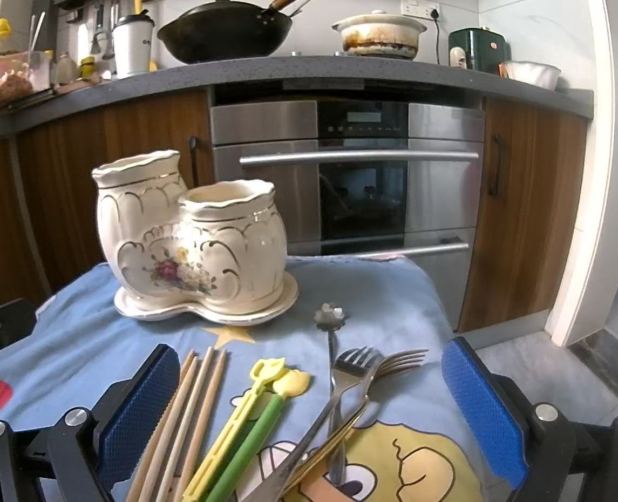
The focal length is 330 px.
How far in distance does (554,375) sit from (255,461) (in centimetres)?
103.1

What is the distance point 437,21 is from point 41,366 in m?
1.50

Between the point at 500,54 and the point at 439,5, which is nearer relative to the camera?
the point at 500,54

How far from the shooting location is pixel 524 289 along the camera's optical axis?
2.842 ft

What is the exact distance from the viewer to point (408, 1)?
97.9cm

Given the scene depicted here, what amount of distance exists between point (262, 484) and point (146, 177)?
23.1 cm

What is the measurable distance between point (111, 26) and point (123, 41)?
24.28 inches

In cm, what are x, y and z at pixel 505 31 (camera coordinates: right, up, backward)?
(75.8, 85.4, -91.2)

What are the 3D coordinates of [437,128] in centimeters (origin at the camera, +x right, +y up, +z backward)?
(27.4, 26.2, -63.8)

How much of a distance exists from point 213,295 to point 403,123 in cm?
54.2

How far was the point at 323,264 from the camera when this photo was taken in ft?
1.23

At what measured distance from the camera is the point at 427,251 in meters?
0.71

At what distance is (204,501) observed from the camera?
131mm

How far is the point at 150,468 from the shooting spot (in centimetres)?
14.8

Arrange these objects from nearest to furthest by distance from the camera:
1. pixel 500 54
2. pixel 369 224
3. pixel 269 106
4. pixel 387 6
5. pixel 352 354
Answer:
pixel 352 354
pixel 269 106
pixel 369 224
pixel 500 54
pixel 387 6

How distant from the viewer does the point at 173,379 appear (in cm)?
10.4

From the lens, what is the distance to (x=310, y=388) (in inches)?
8.65

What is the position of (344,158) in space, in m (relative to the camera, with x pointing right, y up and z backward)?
(0.066, 0.171, -0.597)

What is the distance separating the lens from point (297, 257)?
388 millimetres

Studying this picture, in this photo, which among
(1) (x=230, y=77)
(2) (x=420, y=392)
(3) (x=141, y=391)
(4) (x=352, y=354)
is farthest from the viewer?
(1) (x=230, y=77)

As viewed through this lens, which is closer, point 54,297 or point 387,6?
point 54,297

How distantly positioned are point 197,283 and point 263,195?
0.294 ft

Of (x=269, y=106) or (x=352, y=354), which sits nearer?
(x=352, y=354)
